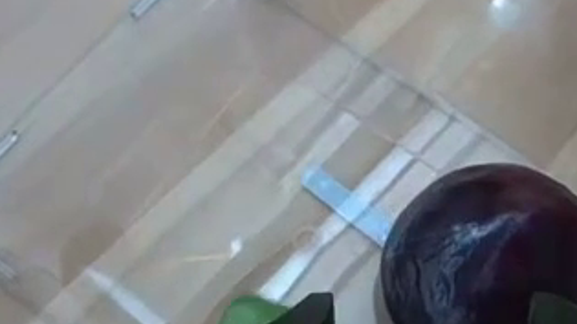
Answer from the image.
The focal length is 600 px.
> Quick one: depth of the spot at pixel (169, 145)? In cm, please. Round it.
23
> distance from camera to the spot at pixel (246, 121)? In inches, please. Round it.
9
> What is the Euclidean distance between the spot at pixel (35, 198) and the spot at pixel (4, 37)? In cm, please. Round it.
7
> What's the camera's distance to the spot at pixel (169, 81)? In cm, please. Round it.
24
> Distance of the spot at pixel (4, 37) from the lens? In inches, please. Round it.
10
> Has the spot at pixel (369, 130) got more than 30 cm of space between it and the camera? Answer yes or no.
no
